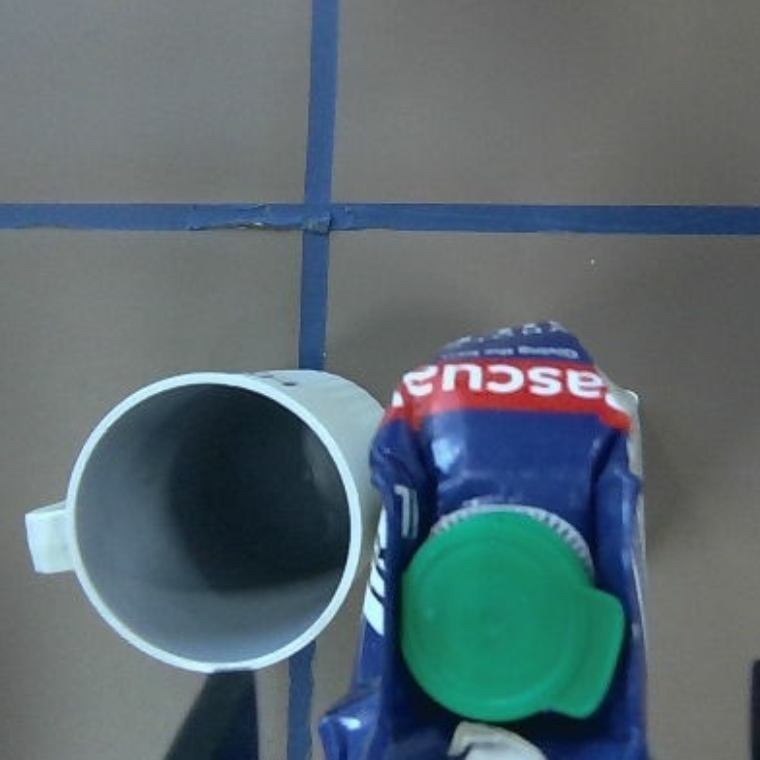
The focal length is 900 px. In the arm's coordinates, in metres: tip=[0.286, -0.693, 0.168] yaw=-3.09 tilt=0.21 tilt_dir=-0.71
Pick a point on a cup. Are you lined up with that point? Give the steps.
Cup: pixel (210, 528)
Spot straight below the gripper: (498, 693)
Error right in the picture ~ -0.116 m
Error up in the picture ~ 0.007 m
Picture right, in the arm's axes = (cos(yaw), sin(yaw)) = (cos(-3.09), sin(-3.09)) = (-0.999, -0.052)
Picture up, in the arm's axes = (-sin(yaw), cos(yaw)) = (0.052, -0.999)
Move = error right * picture right + error up * picture up = -0.116 * (-0.999, -0.052) + 0.007 * (0.052, -0.999) = (0.116, -0.001) m
New position = tip + move = (0.286, -0.693) + (0.116, -0.001) = (0.402, -0.694) m
Distance to move = sqrt(0.116**2 + (-0.001)**2) = 0.116 m
Lined up (within 0.02 m)? 0.116 >= 0.02, so no
